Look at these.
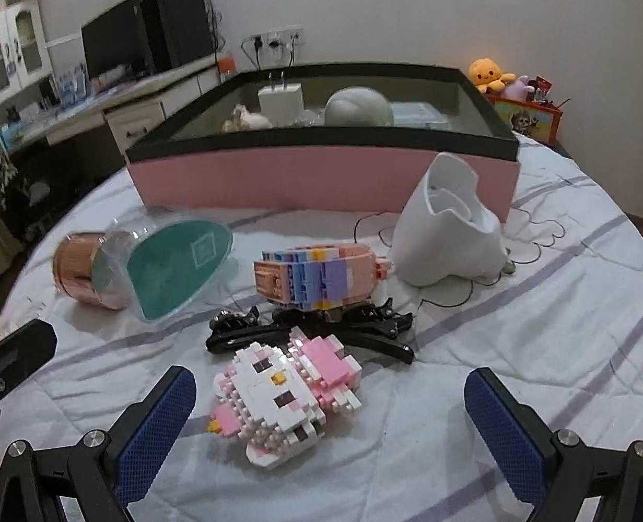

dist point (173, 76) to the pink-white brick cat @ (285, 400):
48 in
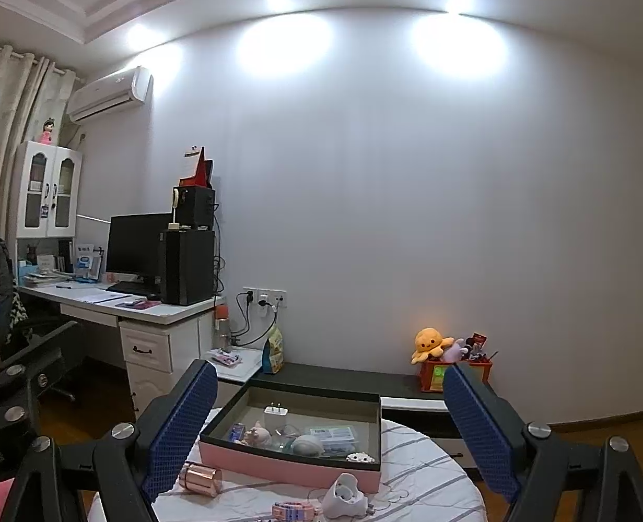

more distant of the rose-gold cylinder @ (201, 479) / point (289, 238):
point (289, 238)
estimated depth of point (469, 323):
59 in
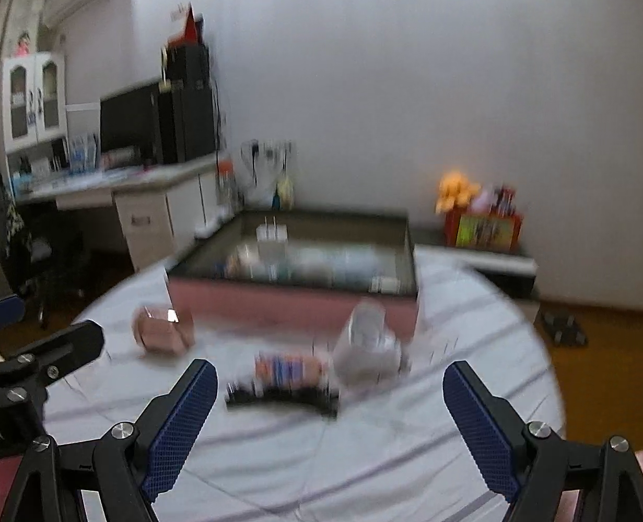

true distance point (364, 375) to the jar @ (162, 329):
8 in
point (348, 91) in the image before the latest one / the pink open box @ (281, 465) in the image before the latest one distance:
67 in
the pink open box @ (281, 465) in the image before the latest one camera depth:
15 in
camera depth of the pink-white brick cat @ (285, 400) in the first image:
4 in
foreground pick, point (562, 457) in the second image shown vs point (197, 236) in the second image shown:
point (562, 457) in the second image shown
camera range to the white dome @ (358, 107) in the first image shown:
7 in
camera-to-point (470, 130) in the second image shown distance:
58 in
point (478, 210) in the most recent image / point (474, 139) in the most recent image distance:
14 in
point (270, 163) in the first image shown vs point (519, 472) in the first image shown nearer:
point (519, 472) in the first image shown
